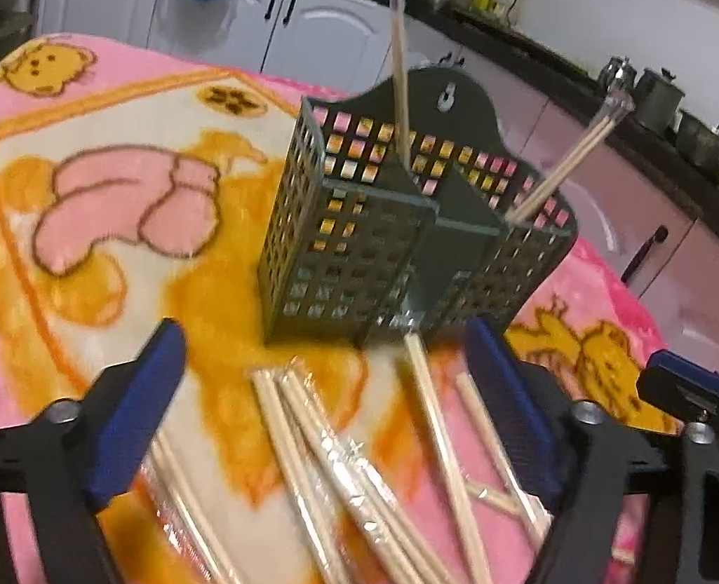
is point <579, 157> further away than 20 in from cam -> No.
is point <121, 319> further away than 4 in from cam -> Yes.
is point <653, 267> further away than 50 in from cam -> No.
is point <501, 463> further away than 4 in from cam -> Yes.
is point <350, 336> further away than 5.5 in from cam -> Yes.
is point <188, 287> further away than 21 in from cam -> No.
